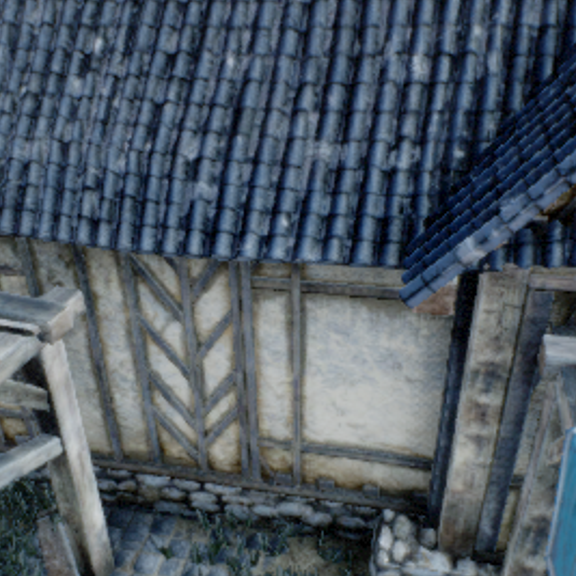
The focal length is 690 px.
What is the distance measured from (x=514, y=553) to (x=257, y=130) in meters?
3.84

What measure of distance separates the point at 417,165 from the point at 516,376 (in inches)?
67.9

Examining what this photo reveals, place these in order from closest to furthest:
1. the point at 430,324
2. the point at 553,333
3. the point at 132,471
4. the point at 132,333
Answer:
the point at 553,333 < the point at 430,324 < the point at 132,333 < the point at 132,471

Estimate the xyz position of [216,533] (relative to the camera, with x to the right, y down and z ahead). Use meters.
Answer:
(-0.73, 2.49, 6.78)

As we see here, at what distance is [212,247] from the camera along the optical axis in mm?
5110

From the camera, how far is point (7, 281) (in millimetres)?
6317

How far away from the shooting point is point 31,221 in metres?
5.40

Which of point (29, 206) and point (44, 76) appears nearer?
point (29, 206)

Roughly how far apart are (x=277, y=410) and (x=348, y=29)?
3.35 metres

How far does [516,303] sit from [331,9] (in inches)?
104

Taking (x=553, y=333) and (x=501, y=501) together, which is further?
(x=501, y=501)

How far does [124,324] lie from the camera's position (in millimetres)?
6307

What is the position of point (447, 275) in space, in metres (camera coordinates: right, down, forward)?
(0.95, -0.06, 4.24)

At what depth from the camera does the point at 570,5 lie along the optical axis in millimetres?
5211

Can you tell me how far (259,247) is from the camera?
5.08m

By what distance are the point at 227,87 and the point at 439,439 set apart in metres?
3.43

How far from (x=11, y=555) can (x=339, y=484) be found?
337 centimetres

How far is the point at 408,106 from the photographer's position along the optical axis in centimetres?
522

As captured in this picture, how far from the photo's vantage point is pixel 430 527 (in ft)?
21.5

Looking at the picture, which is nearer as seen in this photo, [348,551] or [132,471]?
[348,551]

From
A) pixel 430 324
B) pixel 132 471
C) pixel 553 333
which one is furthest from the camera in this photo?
pixel 132 471

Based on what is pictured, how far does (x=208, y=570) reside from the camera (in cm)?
662

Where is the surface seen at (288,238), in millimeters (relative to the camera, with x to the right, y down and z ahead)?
(-15, -345, 5067)
